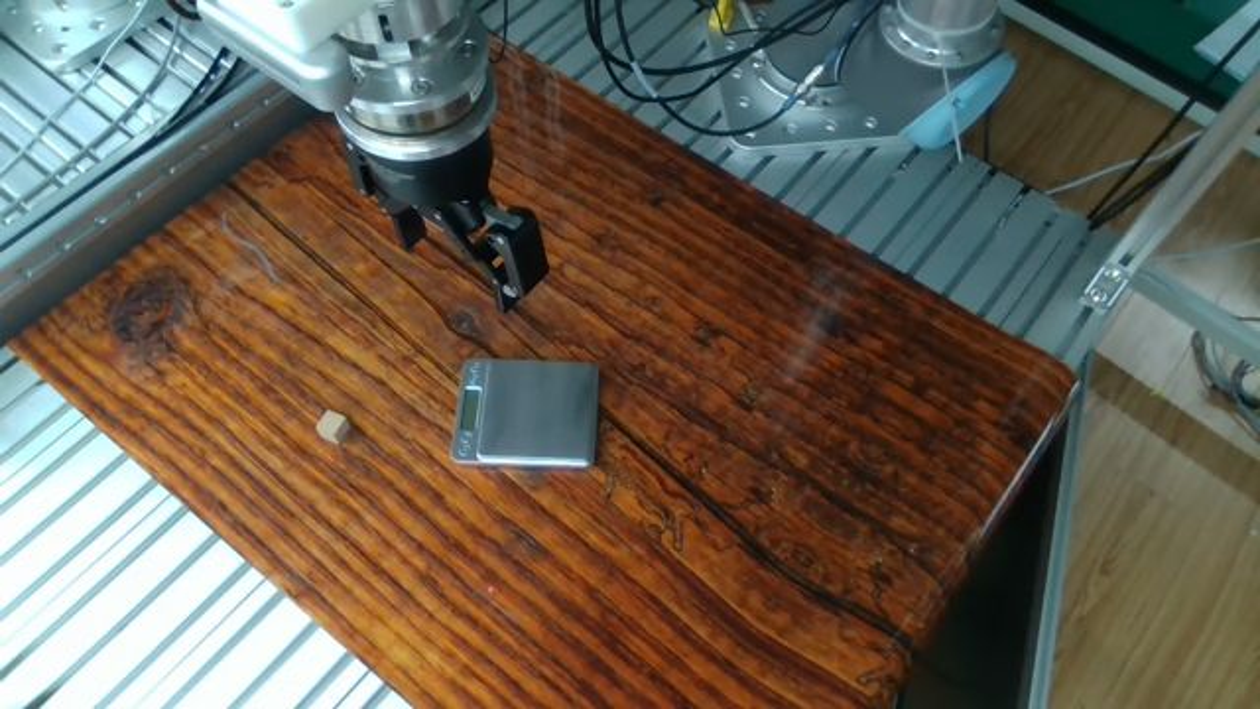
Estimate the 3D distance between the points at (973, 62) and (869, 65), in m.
0.10
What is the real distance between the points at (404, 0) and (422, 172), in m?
0.11
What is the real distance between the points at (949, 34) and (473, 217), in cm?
49.6
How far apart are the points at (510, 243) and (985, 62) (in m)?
0.53
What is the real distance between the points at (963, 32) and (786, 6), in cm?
20.5
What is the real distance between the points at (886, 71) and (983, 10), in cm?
11.1
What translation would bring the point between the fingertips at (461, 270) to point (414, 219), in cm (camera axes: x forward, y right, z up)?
-0.4, -3.3, 3.6
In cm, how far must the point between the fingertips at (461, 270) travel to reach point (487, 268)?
6.8
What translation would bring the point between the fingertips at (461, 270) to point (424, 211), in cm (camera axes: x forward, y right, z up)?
-6.1, -1.3, 3.2
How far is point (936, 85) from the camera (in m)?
0.85
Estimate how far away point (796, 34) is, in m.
0.95
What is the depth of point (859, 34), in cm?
89.4
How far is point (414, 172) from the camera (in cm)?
50.7
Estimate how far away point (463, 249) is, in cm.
57.5
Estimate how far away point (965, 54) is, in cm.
82.1
